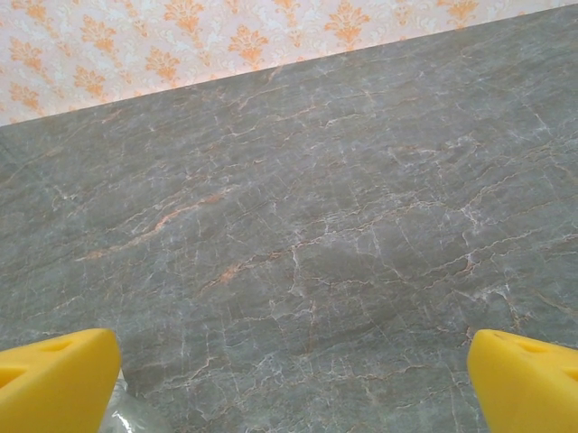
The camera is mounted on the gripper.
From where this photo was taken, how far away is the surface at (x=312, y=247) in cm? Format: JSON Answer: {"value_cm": 30.5}
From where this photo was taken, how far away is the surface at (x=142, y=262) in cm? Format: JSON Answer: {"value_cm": 34.8}
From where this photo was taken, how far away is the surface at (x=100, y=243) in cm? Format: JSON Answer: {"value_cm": 38.1}
